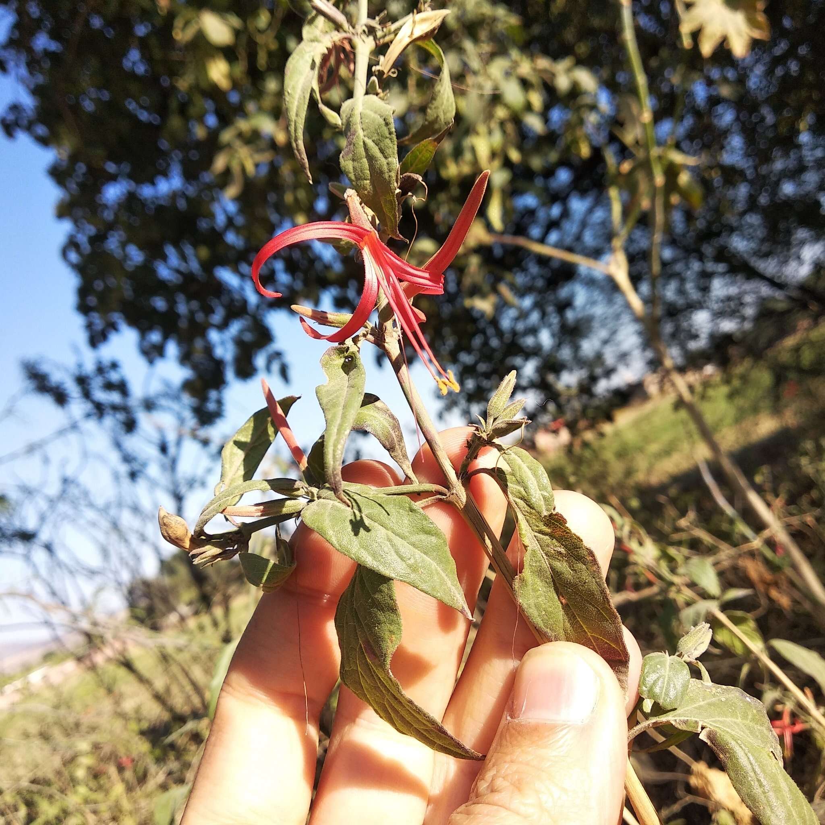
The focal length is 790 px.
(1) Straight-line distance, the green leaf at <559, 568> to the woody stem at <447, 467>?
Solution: 27 mm.
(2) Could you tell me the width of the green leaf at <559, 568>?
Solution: 15 mm.
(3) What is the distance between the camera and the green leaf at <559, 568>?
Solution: 141 mm.
